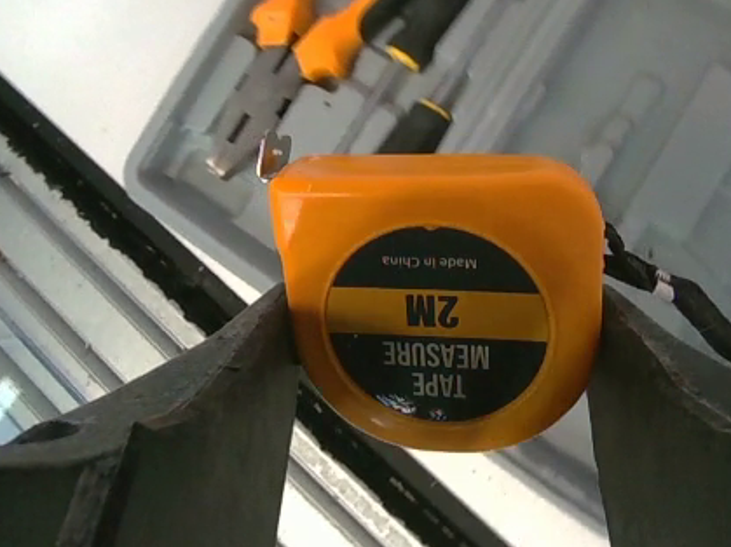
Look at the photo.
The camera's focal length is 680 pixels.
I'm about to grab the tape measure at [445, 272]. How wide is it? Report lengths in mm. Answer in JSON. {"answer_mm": 56}
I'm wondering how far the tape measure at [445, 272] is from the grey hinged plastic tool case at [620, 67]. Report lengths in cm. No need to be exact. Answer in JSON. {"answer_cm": 17}
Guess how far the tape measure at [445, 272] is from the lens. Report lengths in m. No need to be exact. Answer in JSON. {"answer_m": 0.12}
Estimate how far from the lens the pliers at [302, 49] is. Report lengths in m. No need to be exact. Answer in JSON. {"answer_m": 0.27}
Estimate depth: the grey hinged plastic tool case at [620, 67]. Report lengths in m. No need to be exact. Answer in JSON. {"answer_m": 0.26}
